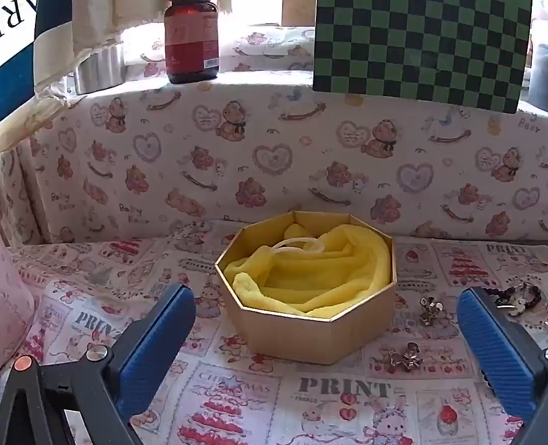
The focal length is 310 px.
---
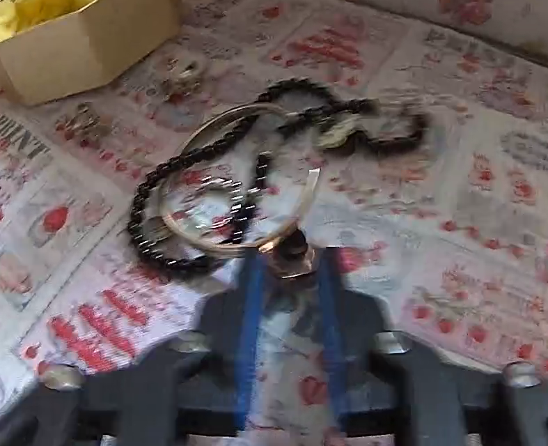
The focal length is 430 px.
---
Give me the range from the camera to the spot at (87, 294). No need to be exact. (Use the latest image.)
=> About 14 centimetres
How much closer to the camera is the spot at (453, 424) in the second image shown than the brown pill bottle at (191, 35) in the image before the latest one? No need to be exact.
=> 19 centimetres
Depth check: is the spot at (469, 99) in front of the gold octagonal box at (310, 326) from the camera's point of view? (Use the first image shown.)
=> Nope
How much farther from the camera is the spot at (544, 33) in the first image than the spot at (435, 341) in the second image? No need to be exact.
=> 7 centimetres
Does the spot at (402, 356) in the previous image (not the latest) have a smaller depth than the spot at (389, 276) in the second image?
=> Nope
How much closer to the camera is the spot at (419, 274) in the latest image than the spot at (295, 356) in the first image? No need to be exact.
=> 5 centimetres
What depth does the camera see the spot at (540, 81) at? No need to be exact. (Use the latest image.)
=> About 18 centimetres
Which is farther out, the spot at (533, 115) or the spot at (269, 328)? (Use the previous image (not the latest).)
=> The spot at (533, 115)
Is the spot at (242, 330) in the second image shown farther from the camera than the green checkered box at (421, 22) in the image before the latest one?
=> Nope
